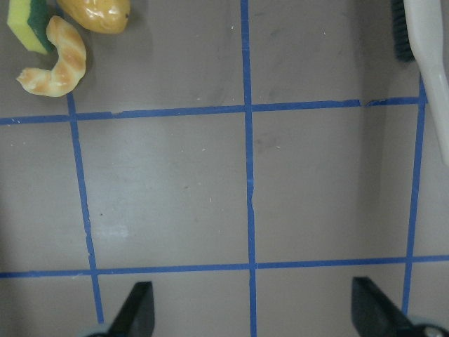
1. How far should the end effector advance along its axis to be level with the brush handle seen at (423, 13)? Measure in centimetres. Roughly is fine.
24 cm.
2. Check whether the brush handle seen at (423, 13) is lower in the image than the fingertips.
No.
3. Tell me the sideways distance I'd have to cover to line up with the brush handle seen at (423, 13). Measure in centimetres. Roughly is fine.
21 cm to the right.
